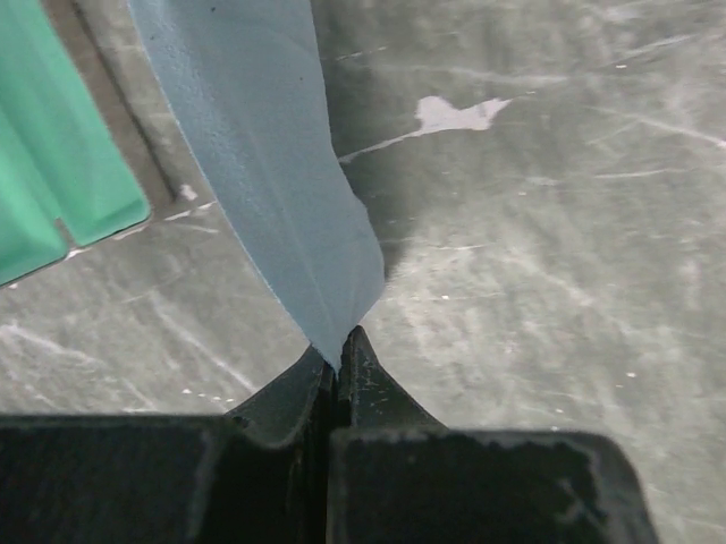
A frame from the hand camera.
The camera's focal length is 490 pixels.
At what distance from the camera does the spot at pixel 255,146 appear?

~10.7 centimeters.

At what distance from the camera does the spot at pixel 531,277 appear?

~20.3 centimeters.

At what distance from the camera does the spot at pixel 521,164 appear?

~18.7 centimeters.

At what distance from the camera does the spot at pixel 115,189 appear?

~24.9 centimeters.

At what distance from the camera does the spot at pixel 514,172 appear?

~18.9 centimeters.

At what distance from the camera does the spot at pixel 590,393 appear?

~21.6 centimeters.

